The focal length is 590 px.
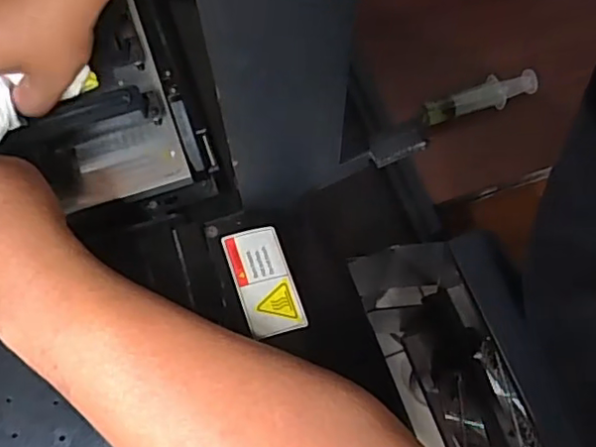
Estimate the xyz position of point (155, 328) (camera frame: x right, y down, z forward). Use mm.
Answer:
(-66, 49, 273)

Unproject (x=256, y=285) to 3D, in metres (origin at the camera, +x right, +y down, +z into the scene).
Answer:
(-0.025, 0.038, 0.359)

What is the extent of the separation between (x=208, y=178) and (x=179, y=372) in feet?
0.700

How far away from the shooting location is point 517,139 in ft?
2.582

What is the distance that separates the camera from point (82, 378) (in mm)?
265

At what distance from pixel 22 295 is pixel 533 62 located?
768 mm

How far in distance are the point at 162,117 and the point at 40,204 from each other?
0.518ft

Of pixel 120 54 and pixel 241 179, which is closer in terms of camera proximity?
pixel 241 179

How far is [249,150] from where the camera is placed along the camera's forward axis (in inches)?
12.88

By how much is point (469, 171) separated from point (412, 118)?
105mm

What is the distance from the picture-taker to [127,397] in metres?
0.261

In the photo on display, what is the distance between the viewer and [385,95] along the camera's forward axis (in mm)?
797

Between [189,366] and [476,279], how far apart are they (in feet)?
1.052

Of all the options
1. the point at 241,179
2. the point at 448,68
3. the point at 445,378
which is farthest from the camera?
the point at 448,68

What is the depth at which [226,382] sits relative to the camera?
26.2 centimetres

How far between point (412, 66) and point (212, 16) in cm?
63.3

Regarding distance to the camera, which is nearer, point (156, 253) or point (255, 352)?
point (255, 352)

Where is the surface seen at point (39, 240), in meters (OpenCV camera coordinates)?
(-0.127, 0.008, 0.291)

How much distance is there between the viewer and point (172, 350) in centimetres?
26.8

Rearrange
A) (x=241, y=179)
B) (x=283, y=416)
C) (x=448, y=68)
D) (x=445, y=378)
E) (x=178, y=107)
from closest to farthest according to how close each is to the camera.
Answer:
1. (x=283, y=416)
2. (x=241, y=179)
3. (x=178, y=107)
4. (x=445, y=378)
5. (x=448, y=68)

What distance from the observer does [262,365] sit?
0.272 meters

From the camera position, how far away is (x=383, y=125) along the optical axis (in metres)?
0.772

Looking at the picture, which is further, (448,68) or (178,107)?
(448,68)
